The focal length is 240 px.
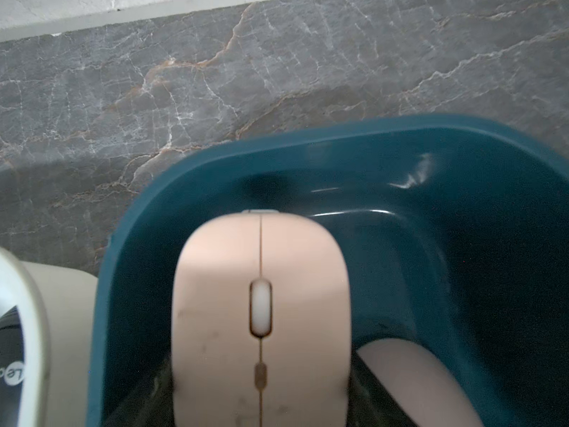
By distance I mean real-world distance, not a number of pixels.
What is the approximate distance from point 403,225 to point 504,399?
7.9cm

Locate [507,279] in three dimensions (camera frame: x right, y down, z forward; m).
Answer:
(0.090, 0.025, 0.106)

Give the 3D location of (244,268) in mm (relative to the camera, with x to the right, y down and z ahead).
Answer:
(-12, 15, 70)

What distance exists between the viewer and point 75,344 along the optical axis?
0.09m

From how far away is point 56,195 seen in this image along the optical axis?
15.1cm

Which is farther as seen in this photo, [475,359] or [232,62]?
[232,62]

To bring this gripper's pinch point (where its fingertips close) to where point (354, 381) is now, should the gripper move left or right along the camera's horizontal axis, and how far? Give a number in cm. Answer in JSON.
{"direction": "right", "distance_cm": 3.0}

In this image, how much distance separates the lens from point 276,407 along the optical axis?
68mm

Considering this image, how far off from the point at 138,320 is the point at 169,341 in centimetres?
2.5

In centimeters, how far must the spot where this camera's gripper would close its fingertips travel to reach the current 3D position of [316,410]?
3.0

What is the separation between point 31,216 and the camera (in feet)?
0.49

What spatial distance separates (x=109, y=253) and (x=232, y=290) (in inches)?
1.86

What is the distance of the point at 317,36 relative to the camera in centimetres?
17.6

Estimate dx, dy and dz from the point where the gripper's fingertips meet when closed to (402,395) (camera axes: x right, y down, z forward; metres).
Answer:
(0.057, 0.020, 0.010)

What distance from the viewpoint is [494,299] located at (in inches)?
4.42

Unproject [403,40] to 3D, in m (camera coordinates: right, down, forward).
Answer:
(0.081, -0.111, 0.174)

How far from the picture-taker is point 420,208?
5.10 inches

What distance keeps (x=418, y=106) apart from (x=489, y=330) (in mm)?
123

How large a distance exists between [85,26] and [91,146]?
0.11 metres

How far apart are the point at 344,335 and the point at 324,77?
15.5 centimetres

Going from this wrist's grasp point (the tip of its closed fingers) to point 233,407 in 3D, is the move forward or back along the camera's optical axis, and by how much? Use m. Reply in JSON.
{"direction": "back", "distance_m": 0.028}

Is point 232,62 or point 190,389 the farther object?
point 232,62

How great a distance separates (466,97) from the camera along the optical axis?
164 mm

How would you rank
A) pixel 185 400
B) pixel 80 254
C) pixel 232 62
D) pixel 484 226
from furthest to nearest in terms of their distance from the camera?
pixel 232 62
pixel 80 254
pixel 484 226
pixel 185 400

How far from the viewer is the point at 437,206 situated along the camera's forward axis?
12.3 cm

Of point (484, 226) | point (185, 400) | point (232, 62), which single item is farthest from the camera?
point (232, 62)

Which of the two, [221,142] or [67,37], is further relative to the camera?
[67,37]
